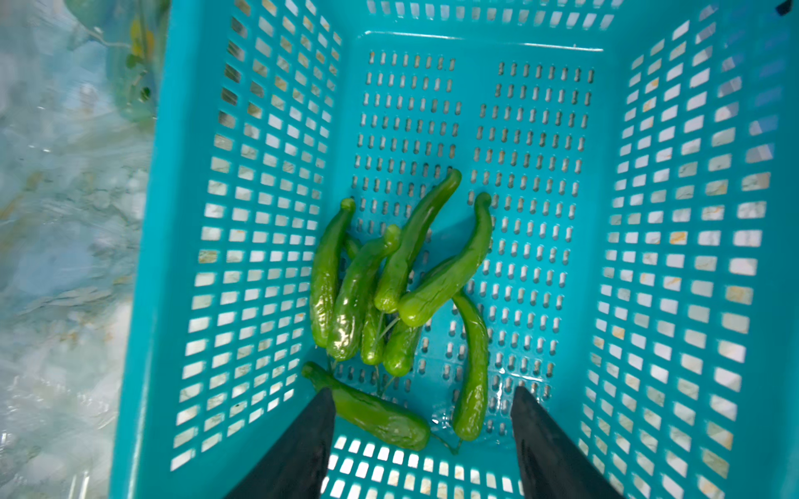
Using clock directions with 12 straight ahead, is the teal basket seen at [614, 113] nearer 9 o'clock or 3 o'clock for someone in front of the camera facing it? 9 o'clock
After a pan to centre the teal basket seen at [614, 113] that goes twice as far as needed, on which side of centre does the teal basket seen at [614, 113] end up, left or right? left
